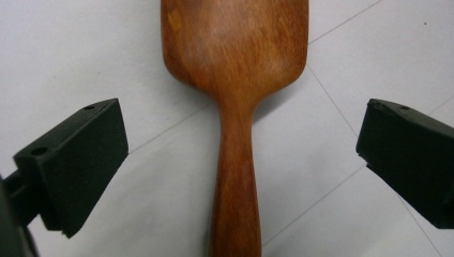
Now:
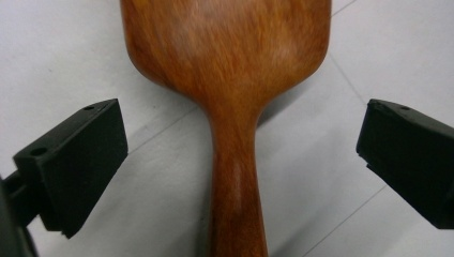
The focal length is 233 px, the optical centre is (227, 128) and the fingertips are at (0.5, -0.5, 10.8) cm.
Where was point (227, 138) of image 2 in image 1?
[232, 123]
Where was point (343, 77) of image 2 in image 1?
[321, 88]
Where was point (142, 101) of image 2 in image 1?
[166, 98]
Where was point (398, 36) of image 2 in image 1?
[364, 59]
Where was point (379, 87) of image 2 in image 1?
[350, 96]
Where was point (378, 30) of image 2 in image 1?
[348, 53]
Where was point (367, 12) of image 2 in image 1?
[339, 40]
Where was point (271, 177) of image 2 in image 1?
[265, 176]
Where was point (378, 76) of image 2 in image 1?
[349, 88]
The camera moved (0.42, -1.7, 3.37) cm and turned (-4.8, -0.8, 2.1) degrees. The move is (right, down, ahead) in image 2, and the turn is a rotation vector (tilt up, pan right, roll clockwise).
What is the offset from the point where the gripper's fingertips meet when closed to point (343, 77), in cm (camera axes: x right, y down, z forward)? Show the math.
Same point in image 1: (321, 88)
Lens distortion: small
With the camera's turn undone = (321, 88) rotated by (4.8, 0.8, -2.1) degrees = (325, 64)
Parallax in x = 325 - 343 = -18 px
Pixels from centre = 325 - 227 = 98 px
Depth = (focal length * move right - pixels from centre * move ahead) / parallax = (233 * 0.42 - 98 * 3.37) / (-18) = (97.86 - 330.26) / (-18) = -232.4 / (-18) = 12.9 cm
Right of the camera = (x - centre x) * depth / focal length = (343 - 227) * 12.9 / 233 = 6.4 cm
Down from the camera = (y - centre y) * depth / focal length = (77 - 128) * 12.9 / 233 = -2.8 cm
Offset = (right, down, depth) - fingertips = (6.4, -2.8, 12.9) - (0.5, -0.5, 10.8) = (5.9, -2.3, 2.1) cm
Is that point where the fingertips would close? no
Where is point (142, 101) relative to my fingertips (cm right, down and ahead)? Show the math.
Same point in image 1: (166, 98)
Lens distortion: small
With the camera's turn undone = (166, 98) rotated by (4.8, 0.8, -2.1) degrees = (167, 80)
Parallax in x = 167 - 142 = 25 px
Pixels from centre = 167 - 227 = -60 px
Depth = (focal length * move right - pixels from centre * move ahead) / parallax = (233 * 0.42 - (-60) * 3.37) / 25 = (97.86 - (-202.2)) / 25 = 300.06 / 25 = 12.0 cm
Right of the camera = (x - centre x) * depth / focal length = (142 - 227) * 12.0 / 233 = -4.4 cm
Down from the camera = (y - centre y) * depth / focal length = (101 - 128) * 12.0 / 233 = -1.4 cm
Offset = (right, down, depth) - fingertips = (-4.4, -1.4, 12.0) - (0.5, -0.5, 10.8) = (-4.9, -0.9, 1.2) cm
Is that point where the fingertips would close? maybe
